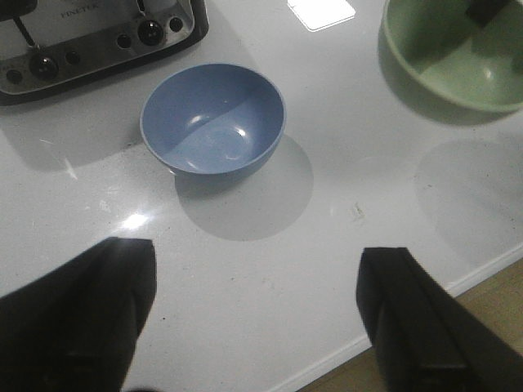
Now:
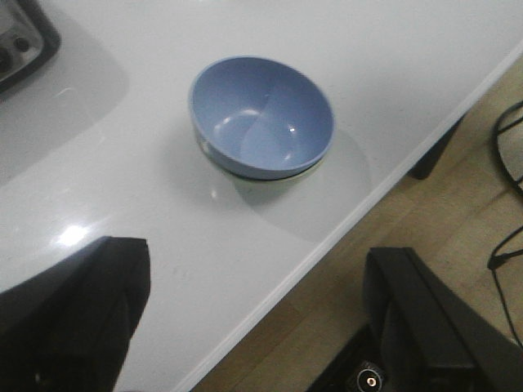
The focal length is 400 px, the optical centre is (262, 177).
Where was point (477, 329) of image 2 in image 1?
on the gripper
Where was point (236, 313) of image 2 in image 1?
[327, 342]
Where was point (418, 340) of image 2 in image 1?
on the gripper
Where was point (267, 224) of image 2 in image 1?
hidden
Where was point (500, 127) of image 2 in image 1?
out of view
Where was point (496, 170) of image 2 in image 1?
out of view
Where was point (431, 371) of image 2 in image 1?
on the gripper
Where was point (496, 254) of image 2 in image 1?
out of view
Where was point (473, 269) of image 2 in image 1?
out of view
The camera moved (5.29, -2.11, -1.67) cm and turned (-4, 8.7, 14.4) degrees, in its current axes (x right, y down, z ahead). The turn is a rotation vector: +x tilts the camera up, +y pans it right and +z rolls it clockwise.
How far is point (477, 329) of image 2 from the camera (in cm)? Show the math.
Match in image 1: it moves with the camera, so can't triangulate
Depth ~ 7.7 cm
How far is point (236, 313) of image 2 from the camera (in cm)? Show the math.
Match in image 1: (327, 342)
Lens distortion: small
Corrected for the turn = (327, 342) rotated by (4, -8.7, -14.4) degrees = (299, 295)
Parallax in x = 299 - 236 = 63 px
Pixels from centre = 299 - 262 = 37 px
Depth = (focal length * move right - pixels from centre * move ahead) / parallax = (400 * 5.29 - 37 * (-1.67)) / 63 = (2116 - (-61.79)) / 63 = 2177.79 / 63 = 34.6 cm
